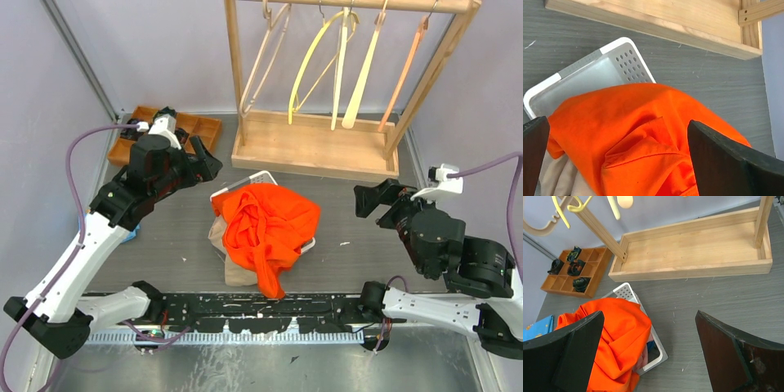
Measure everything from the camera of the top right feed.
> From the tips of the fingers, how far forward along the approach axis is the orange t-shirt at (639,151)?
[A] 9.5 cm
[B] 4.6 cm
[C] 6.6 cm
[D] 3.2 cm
[D] 3.2 cm
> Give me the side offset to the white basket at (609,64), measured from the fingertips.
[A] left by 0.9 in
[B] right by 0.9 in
[A] left by 0.9 in
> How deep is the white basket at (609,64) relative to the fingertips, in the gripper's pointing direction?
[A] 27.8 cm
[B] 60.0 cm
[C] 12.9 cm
[A] 27.8 cm
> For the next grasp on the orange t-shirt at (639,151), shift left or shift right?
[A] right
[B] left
[A] right
